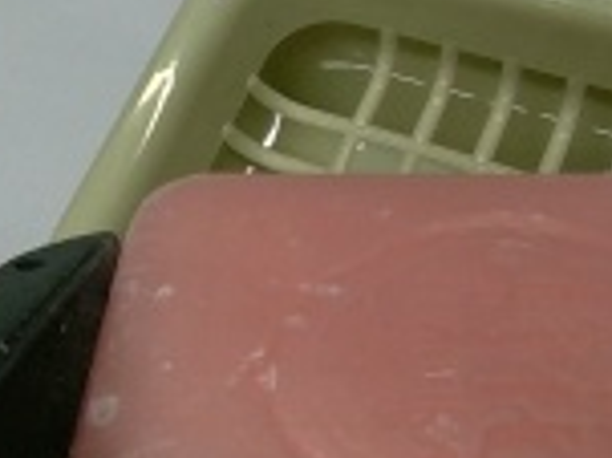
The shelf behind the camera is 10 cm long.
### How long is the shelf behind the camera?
10 cm

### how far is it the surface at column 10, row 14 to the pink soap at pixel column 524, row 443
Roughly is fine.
15 cm

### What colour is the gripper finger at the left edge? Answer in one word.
Black

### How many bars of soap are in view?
There is one bar of soap in view.

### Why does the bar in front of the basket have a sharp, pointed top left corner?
Its top left corner is actually rounded, not sharp or pointed.

